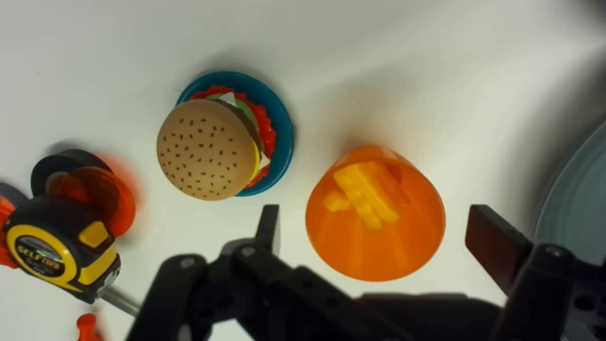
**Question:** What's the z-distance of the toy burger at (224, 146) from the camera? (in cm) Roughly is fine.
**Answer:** 21 centimeters, roughly.

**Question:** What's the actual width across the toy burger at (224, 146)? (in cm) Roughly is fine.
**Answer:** Probably around 9 centimeters.

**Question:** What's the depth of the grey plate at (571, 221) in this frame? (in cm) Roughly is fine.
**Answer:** Roughly 26 centimeters.

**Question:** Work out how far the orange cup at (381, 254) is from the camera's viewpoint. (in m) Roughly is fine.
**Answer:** Somewhere near 0.22 meters.

